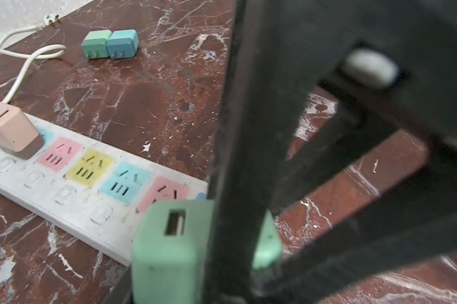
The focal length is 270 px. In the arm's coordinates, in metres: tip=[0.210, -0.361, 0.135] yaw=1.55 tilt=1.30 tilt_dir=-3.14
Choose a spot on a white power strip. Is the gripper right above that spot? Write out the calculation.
White power strip: at (91, 187)
Going straight down, the gripper lands at: (208, 275)
Error right in the image: about -0.114 m
Error up in the image: about 0.107 m
Image right, in the arm's axes = (cos(yaw), sin(yaw)) = (cos(1.55), sin(1.55)) = (0.021, 1.000)
Image up, in the arm's axes = (-sin(yaw), cos(yaw)) = (-1.000, 0.021)
Move = error right * image right + error up * image up = -0.114 * (0.021, 1.000) + 0.107 * (-1.000, 0.021) = (-0.109, -0.112) m
New position = tip + move = (0.210, -0.361) + (-0.109, -0.112) = (0.101, -0.473) m
Length of the move = sqrt((-0.109)^2 + (-0.112)^2) = 0.156 m
Lined up (within 0.02 m)? 0.156 >= 0.02, so no
